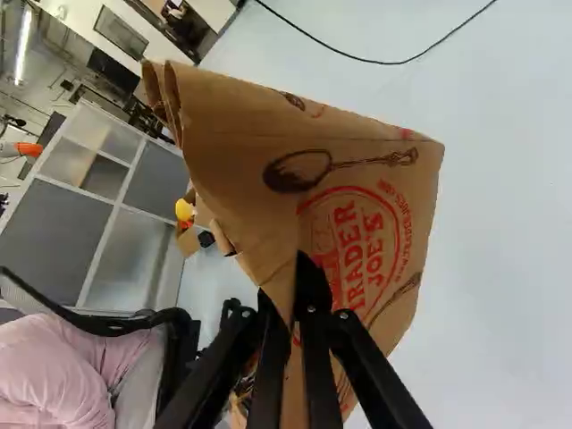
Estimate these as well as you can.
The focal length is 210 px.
As far as I can tell, pixel x=133, y=15 is 185.4 in from the camera.
The image puts pixel x=225, y=349 at a depth of 4.1 in.
The z-distance from the camera to pixel x=503, y=356 is 23.3 in.
Pixel x=490, y=221 lies at roughly 28.7 in from the camera.
Seen from the camera, of pixel x=525, y=48 and pixel x=519, y=260 the further one is pixel x=525, y=48.
The camera depth at pixel x=320, y=368 is 3.7 in.
The direct distance between pixel x=225, y=349 and pixel x=503, y=356 works out to 34.2 in.
